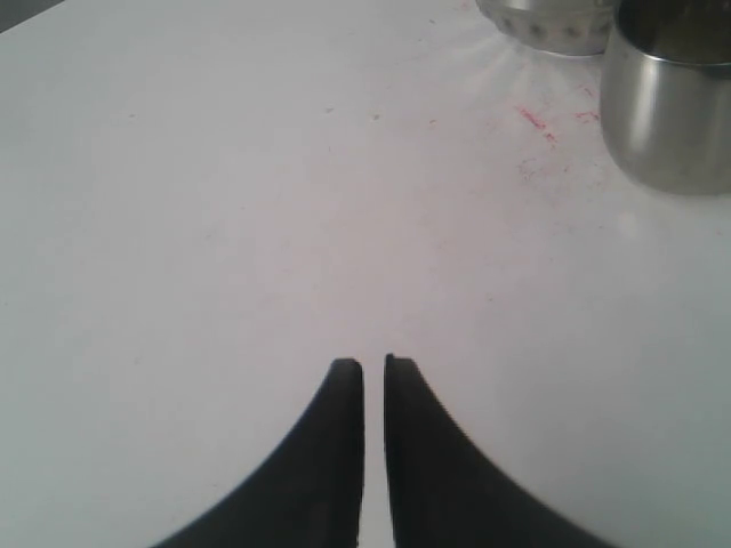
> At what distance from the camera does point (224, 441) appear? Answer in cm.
Roughly 32.2 centimeters
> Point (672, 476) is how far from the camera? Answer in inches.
Roughly 10.2 inches
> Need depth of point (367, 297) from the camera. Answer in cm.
Roughly 36.4 centimeters
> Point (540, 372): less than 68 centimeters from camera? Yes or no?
Yes
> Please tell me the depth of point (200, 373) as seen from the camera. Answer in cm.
Roughly 35.5 centimeters
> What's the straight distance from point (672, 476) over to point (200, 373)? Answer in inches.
Roughly 10.3 inches
